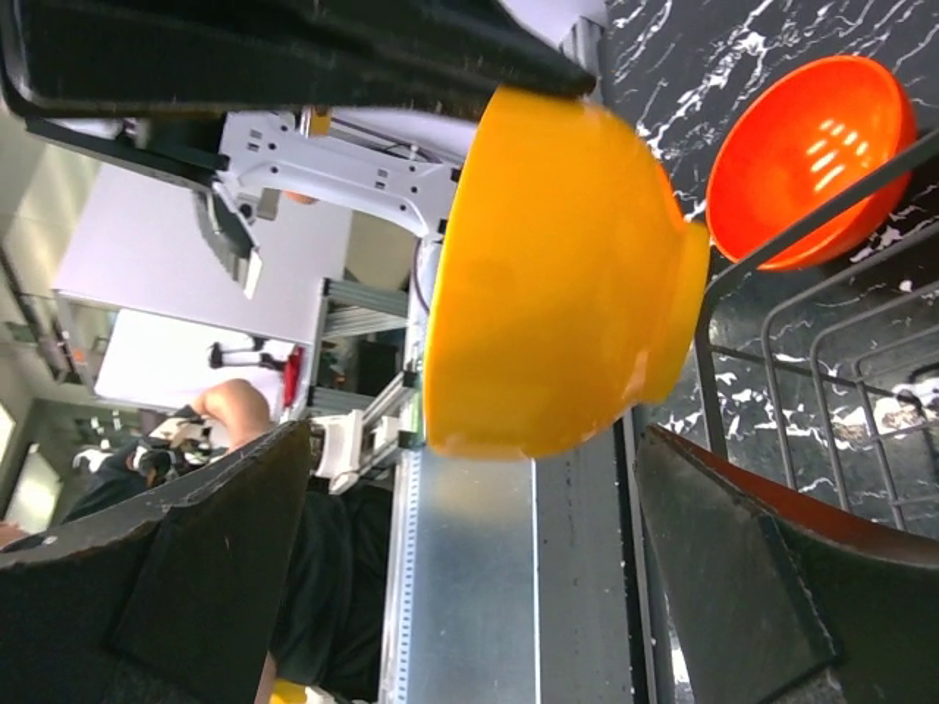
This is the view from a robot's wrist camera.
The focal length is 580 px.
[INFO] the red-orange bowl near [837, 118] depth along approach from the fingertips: 21.6 cm
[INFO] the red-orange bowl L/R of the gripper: right
